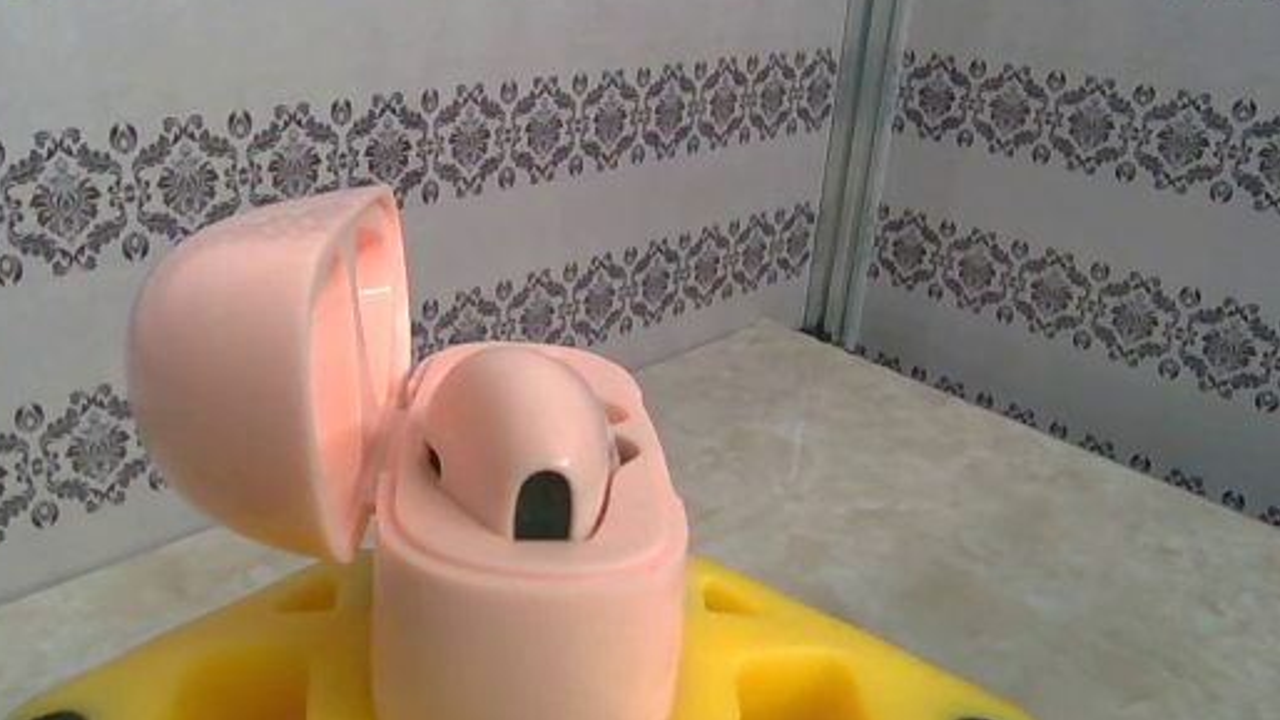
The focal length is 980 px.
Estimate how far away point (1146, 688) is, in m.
0.464
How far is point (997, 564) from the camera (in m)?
0.549
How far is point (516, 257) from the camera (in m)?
0.656
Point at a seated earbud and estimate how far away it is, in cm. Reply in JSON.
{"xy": [521, 457], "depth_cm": 5.9}
